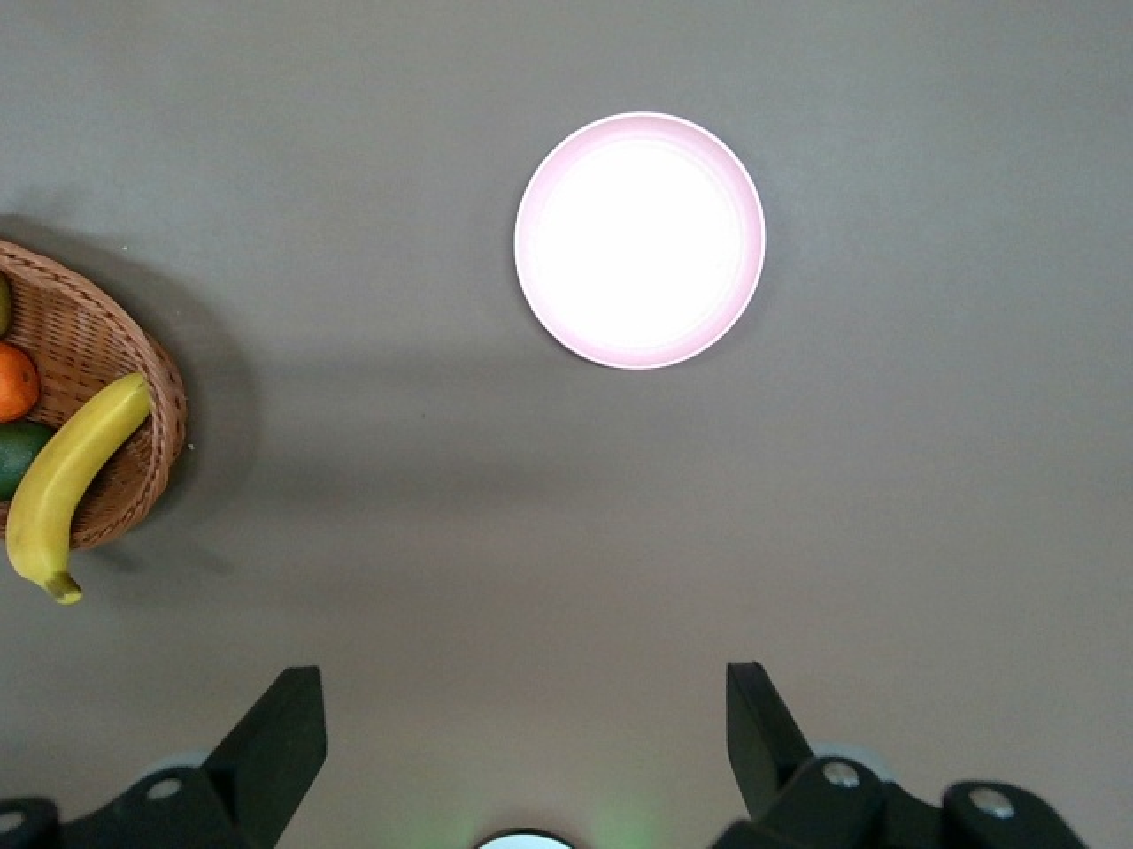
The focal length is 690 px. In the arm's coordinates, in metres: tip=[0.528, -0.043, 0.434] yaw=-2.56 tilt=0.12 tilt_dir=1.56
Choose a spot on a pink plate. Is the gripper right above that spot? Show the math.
Pink plate: at (639, 221)
Spot straight below the gripper: (586, 388)
Error right in the image ≈ 0.043 m
Error up in the image ≈ 0.137 m
Image right, in the arm's axes = (cos(yaw), sin(yaw)) = (cos(-2.56), sin(-2.56)) = (-0.836, -0.549)
Image up, in the arm's axes = (-sin(yaw), cos(yaw)) = (0.549, -0.836)
Move = error right × image right + error up × image up = 0.043 × (-0.836, -0.549) + 0.137 × (0.549, -0.836) = (0.039, -0.138) m
Goal = tip + move = (0.528, -0.043) + (0.039, -0.138) = (0.567, -0.181) m
Distance to move = √(0.039² + (-0.138)²) = 0.143 m
Lined up (within 0.02 m)? 0.143 ≥ 0.02, so no
